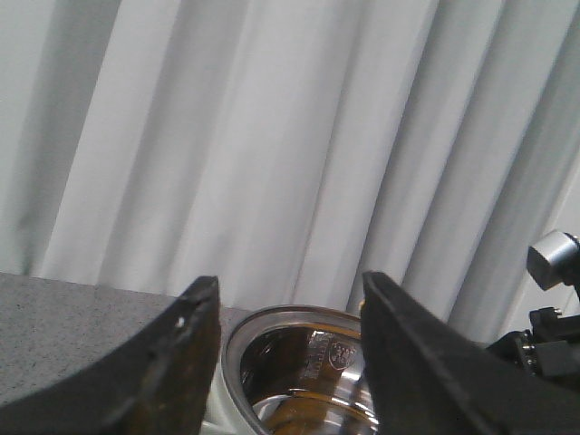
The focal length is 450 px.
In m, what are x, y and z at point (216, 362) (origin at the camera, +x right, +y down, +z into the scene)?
(-0.018, 0.040, 0.109)

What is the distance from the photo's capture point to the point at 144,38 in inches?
23.08

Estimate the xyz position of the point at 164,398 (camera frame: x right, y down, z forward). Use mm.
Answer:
(-19, 29, 67)

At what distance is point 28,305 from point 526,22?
86.3cm

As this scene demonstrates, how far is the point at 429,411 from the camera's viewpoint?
7.2 cm

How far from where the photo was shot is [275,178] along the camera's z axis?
66.8cm

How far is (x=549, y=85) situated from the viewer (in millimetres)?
785

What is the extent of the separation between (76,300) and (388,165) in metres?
0.517

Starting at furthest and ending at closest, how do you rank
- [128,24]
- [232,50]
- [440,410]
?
[232,50], [128,24], [440,410]

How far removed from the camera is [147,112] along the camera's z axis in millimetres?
611

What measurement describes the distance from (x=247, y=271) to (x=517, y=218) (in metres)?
0.510

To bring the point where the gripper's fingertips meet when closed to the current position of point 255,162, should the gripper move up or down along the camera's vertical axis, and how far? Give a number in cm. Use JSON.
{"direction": "up", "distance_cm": 8.8}

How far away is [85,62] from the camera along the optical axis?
1.973 ft

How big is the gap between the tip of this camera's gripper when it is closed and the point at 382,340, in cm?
2.8

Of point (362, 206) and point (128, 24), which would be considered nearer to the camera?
point (128, 24)

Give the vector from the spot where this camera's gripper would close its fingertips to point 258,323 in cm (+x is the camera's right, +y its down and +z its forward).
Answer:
(-2.9, 8.0, 29.2)

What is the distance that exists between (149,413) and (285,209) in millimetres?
626

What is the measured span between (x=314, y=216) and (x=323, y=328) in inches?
11.98

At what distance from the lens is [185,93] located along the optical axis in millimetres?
646

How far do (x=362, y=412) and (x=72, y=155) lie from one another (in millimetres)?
502

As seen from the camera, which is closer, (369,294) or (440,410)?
(440,410)

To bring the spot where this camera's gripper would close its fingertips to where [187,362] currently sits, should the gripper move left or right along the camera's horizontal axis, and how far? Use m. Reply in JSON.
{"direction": "left", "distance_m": 0.018}

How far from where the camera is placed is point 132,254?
2.207 ft

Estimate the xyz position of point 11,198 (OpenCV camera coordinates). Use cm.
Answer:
(-37.5, -0.1, 60.7)

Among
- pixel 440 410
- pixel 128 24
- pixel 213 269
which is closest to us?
pixel 440 410

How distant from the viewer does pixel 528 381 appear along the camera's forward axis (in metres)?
0.066

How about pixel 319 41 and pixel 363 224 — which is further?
pixel 363 224
